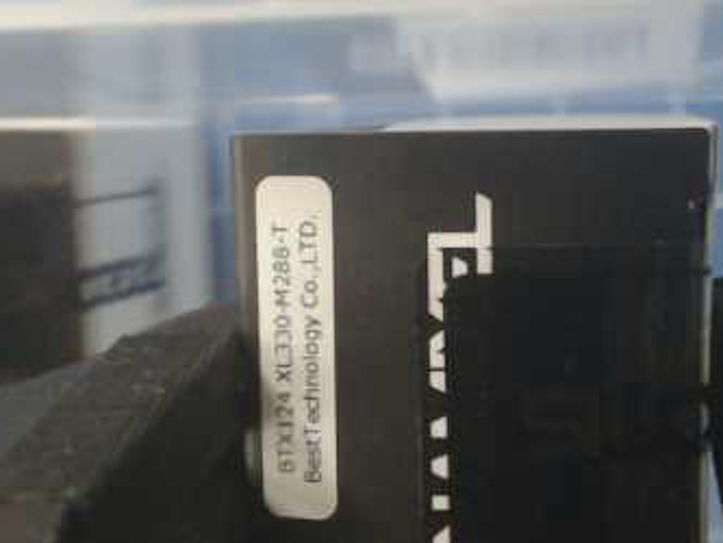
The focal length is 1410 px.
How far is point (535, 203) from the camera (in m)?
0.133
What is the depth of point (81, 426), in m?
0.104
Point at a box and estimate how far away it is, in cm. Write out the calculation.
Pixel: (478, 300)
Edge pixels: (259, 410), (702, 410)
Apparent size = 702 - 259 = 443 px
Actual size ≈ 4.4 cm
Distance = focal length * actual size / apparent size = 1410 * 4.4 / 443 = 14.0 cm
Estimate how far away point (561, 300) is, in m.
0.134
